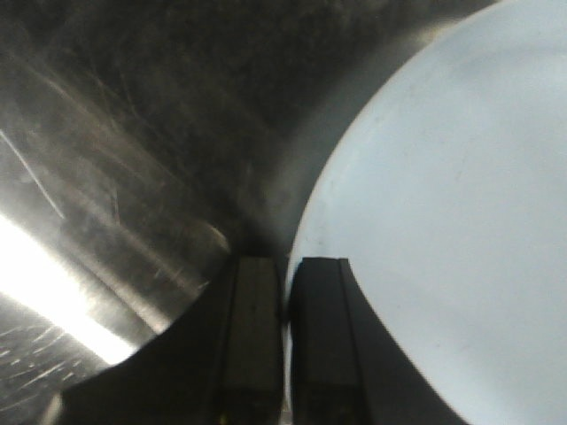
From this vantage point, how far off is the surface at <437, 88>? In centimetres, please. Roughly 12.3 centimetres.
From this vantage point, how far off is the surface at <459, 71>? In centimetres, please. Roughly 12.3 centimetres.
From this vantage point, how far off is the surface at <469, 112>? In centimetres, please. Roughly 12.6 centimetres.
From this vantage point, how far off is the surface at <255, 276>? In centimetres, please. Roughly 9.7 centimetres.
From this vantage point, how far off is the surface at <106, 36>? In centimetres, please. Roughly 10.8 centimetres.
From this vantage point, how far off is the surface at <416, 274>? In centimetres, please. Roughly 12.9 centimetres.
